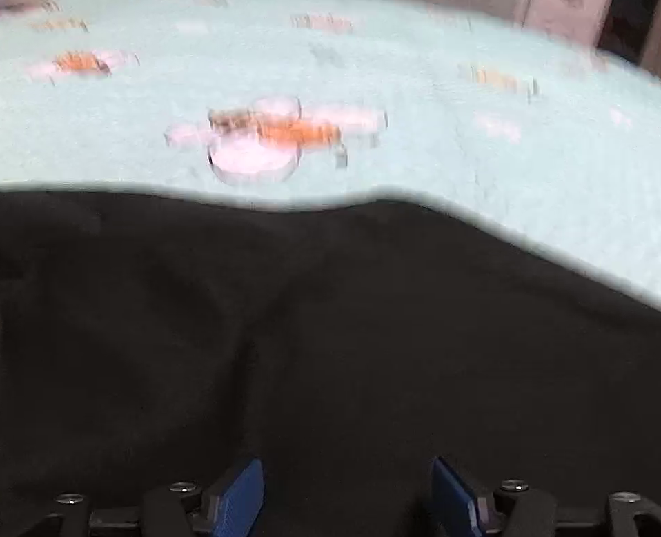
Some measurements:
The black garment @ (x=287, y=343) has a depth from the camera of 0.204 m.
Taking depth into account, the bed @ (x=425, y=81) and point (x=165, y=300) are 0.516 m apart.
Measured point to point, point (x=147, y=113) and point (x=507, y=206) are 0.305 m apart.
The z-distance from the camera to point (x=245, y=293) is 0.222 m.
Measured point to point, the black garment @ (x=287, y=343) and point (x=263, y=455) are 0.054 m apart.
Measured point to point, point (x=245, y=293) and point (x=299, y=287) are 0.025 m apart.
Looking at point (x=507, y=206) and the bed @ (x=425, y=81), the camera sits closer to point (x=507, y=206).
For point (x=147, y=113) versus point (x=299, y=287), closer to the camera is point (x=299, y=287).
